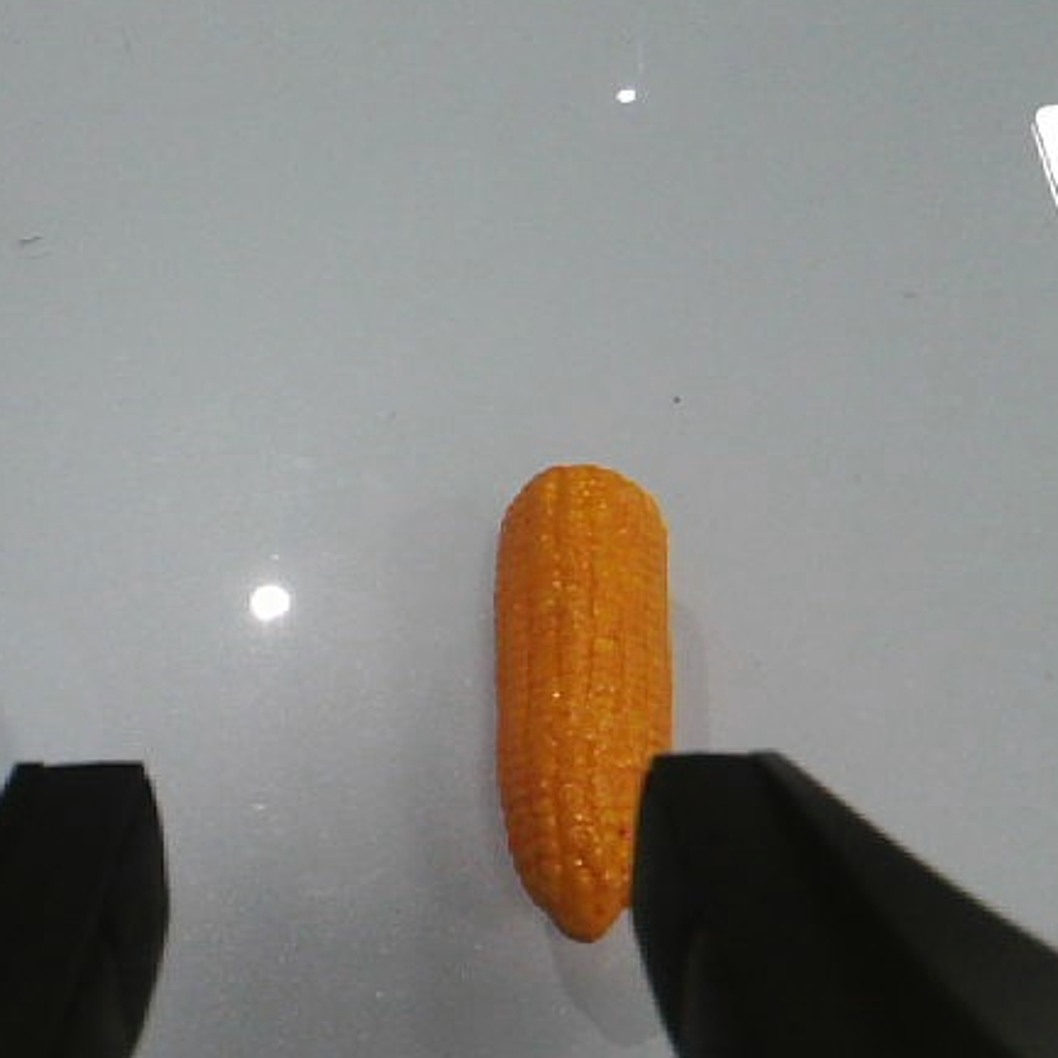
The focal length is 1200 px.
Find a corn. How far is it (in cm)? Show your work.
Pixel: (580, 558)
Edge pixels: (583, 467), (583, 939)
Size in pixels = 939 - 467 = 472 px
Real size ≈ 13.0 cm
Distance = focal length × real size / size in pixels = 1200 × 13.0 / 472 = 33.1 cm
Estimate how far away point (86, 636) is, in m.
0.394
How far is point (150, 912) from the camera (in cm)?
10.9
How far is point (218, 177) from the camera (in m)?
0.516
